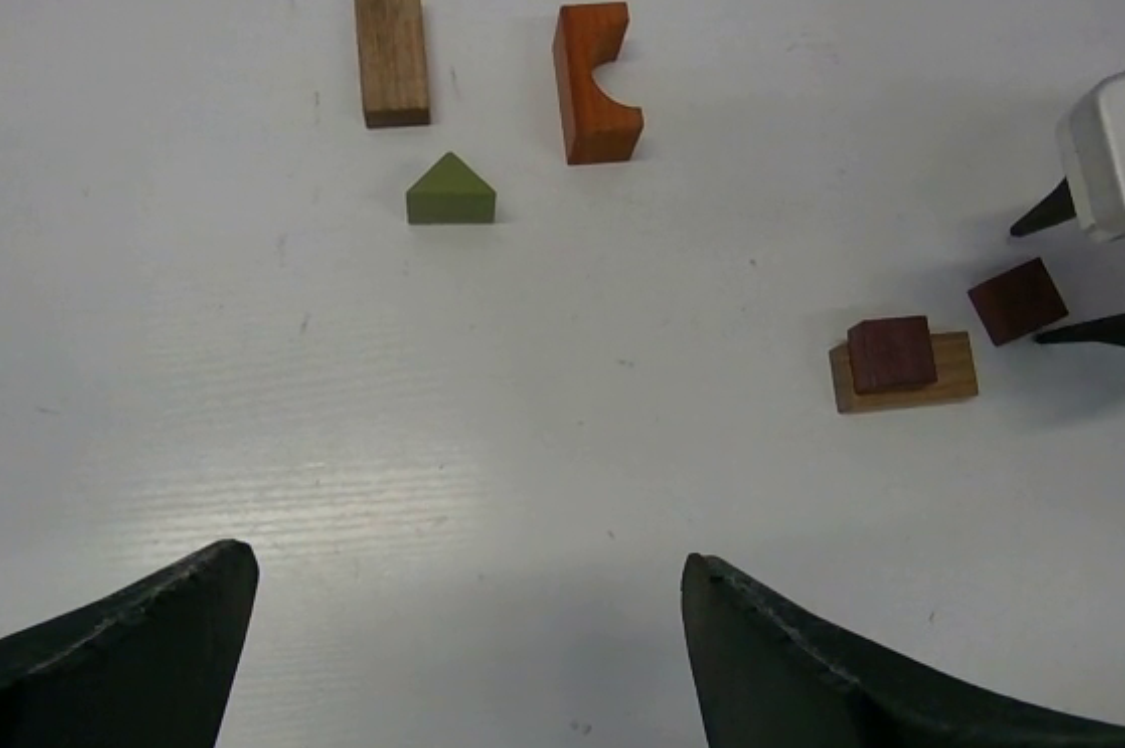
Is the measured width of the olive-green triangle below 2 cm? No
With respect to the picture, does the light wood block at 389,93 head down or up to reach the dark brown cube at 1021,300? down
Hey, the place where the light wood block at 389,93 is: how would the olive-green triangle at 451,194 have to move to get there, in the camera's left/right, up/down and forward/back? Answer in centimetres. left: 2.8, up: 5.1, forward: 1.6
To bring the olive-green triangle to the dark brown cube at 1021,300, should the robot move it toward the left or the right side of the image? right
